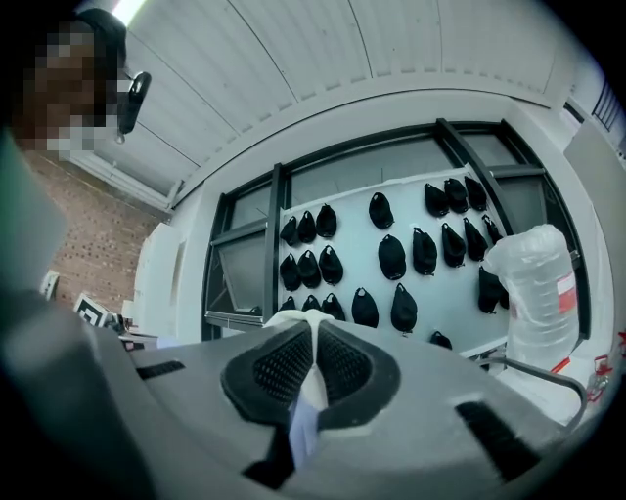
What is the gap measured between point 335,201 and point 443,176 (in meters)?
0.85

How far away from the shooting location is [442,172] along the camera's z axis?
2.700 ft

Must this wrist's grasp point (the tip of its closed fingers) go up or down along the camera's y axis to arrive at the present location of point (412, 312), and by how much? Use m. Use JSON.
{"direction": "down", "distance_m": 0.281}

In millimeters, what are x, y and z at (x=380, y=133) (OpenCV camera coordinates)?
(621, -1030, 1088)

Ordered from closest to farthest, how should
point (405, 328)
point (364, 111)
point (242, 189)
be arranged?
point (405, 328)
point (364, 111)
point (242, 189)

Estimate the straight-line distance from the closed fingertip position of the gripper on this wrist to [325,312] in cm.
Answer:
79.5

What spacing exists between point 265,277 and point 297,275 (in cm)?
23.8

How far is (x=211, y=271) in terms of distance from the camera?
1.40 m

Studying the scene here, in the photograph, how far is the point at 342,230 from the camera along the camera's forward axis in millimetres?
1022

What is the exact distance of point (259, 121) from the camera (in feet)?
3.95

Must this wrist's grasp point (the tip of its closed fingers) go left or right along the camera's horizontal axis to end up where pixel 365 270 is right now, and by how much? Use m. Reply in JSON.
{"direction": "right", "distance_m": 0.333}

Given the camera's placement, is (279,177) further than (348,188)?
Yes

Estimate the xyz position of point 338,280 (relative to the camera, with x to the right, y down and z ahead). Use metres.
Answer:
(0.165, 0.226, 0.921)

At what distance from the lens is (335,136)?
1.16 meters

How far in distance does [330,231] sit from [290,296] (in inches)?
21.35

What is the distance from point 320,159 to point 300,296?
1.29 meters

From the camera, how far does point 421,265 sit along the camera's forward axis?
717mm

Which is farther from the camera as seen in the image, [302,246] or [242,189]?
[242,189]

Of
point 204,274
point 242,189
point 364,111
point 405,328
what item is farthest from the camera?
point 242,189

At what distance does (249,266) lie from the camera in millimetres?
1391

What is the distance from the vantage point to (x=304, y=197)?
1.36 metres

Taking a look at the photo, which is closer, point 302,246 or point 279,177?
point 302,246

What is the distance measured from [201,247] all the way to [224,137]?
1.27m

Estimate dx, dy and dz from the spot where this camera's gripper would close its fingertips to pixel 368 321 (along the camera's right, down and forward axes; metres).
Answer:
(0.304, 0.360, 0.610)

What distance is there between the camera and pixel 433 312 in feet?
2.12

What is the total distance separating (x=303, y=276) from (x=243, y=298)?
0.89 metres

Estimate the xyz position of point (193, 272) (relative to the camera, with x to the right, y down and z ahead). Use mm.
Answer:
(-1225, 281, 1252)
